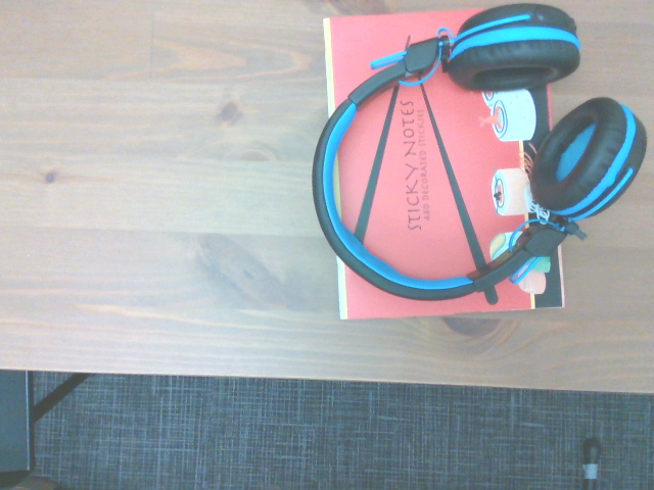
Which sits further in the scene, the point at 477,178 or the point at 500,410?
the point at 500,410

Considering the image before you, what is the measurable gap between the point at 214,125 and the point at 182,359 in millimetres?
143

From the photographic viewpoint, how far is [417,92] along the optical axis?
37.4 centimetres

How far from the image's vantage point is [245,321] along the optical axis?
0.37 m

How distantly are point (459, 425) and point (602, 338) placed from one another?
2.607 feet

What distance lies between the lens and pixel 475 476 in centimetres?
110.9

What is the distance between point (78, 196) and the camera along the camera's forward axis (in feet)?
1.24

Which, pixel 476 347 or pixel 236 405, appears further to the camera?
pixel 236 405

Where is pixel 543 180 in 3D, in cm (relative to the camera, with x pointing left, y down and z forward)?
(-11.6, -3.2, 33.6)

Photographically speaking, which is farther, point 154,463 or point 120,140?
point 154,463

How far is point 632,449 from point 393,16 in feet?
3.33

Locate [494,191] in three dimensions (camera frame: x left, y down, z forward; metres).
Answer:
(-0.099, -0.029, 0.371)

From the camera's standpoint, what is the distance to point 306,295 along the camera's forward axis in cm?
37.3

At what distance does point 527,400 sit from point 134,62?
957 millimetres

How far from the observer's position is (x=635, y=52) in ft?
1.25

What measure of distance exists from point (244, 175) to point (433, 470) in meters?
0.89

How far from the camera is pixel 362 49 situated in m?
0.38

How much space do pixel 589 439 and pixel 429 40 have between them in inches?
38.68

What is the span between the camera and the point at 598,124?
299 mm

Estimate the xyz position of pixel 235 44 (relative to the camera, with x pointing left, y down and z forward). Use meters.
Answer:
(0.057, -0.120, 0.382)

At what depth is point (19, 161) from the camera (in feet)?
1.24
